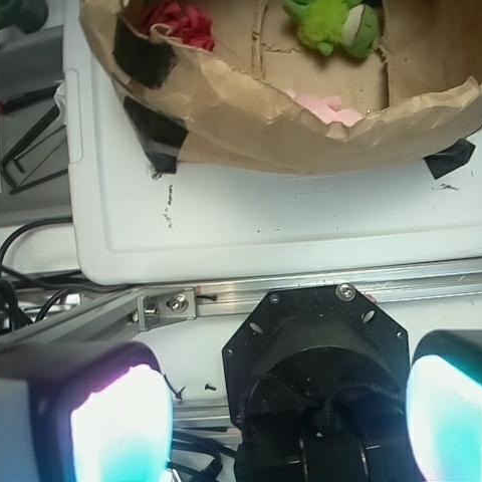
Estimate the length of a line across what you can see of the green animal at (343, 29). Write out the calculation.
Physical size: about 6.6 cm
Endpoints: (298, 29), (379, 29)
Size in pixels = 379 - 298 = 81 px
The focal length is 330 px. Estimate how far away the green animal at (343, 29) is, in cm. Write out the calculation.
Depth = focal length * physical size / size in pixels = 330 * 6.6 / 81 = 26.9 cm
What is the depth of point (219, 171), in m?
0.285
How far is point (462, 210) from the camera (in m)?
0.276
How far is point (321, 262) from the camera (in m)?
0.278
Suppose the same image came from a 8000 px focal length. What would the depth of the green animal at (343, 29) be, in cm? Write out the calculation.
Depth = focal length * physical size / size in pixels = 8000 * 6.6 / 81 = 651.9 cm
